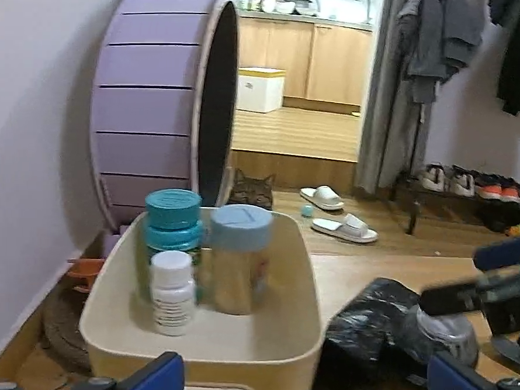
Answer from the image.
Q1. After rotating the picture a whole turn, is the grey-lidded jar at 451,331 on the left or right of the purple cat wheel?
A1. right

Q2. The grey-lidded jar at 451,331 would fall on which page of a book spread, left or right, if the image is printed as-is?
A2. right

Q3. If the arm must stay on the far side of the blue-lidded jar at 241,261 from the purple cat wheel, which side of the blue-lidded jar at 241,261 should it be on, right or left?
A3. right

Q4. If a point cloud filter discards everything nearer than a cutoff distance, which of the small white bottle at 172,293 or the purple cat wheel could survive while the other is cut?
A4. the purple cat wheel

